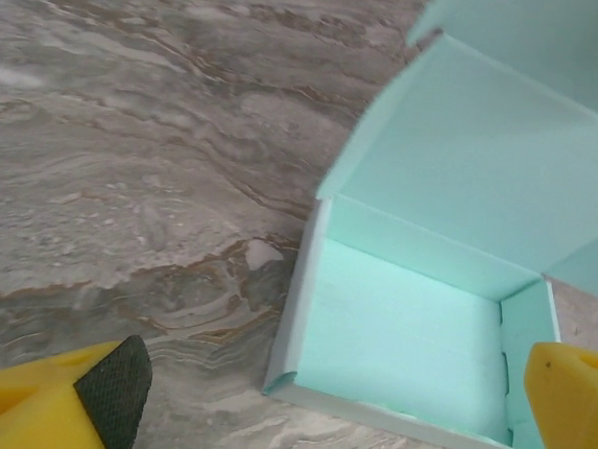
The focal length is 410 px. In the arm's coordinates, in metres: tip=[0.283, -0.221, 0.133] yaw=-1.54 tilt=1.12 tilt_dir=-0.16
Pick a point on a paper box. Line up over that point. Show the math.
Paper box: pixel (497, 169)
Where the gripper would land: (237, 437)
Gap right in the image ~ 0.092 m
Gap up in the image ~ 0.106 m
Image right, in the arm's axes = (cos(yaw), sin(yaw)) = (cos(-1.54), sin(-1.54)) = (0.031, -1.000)
Image up, in the arm's axes = (-sin(yaw), cos(yaw)) = (1.000, 0.031)
Move = gap right * image right + gap up * image up = 0.092 * (0.031, -1.000) + 0.106 * (1.000, 0.031) = (0.109, -0.089) m
Goal = tip + move = (0.283, -0.221) + (0.109, -0.089) = (0.392, -0.310) m
Distance to move = sqrt(0.109**2 + (-0.089)**2) = 0.141 m
Lined up already (within 0.02 m)? 0.141 >= 0.02, so no
